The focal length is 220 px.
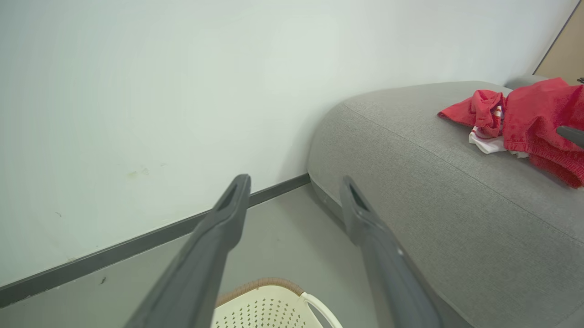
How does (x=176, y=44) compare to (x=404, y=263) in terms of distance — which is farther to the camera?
(x=176, y=44)

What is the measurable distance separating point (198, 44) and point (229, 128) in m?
0.16

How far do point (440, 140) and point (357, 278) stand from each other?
0.36 metres

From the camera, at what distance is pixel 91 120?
307 mm

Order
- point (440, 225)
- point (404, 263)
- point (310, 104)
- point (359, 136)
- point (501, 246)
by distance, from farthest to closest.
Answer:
point (310, 104)
point (359, 136)
point (440, 225)
point (501, 246)
point (404, 263)

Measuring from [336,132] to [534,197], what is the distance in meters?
0.34

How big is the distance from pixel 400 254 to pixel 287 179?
0.61 metres

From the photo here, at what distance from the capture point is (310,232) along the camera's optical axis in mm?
607

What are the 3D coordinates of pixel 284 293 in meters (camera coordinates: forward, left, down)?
(0.343, 0.014, 0.186)

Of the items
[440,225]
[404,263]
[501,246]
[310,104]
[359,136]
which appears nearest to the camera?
[404,263]

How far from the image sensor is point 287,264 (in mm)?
521

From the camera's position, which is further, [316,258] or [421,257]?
[316,258]

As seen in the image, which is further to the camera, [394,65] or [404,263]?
[394,65]

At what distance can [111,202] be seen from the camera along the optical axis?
39.5cm

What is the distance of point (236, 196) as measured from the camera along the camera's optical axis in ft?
0.31

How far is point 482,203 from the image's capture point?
32.5cm

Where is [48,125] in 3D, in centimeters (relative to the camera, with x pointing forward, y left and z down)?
(27.9, 33.2, -6.7)

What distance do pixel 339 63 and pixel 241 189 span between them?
20.13 inches

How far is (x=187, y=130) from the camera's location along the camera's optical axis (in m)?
0.40

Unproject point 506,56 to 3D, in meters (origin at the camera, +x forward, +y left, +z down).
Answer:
(1.114, -1.139, -0.633)

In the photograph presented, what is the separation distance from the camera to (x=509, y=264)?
0.997ft

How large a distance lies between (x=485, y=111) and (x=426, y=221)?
7.90 inches

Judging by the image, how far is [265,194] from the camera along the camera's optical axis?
0.65 meters
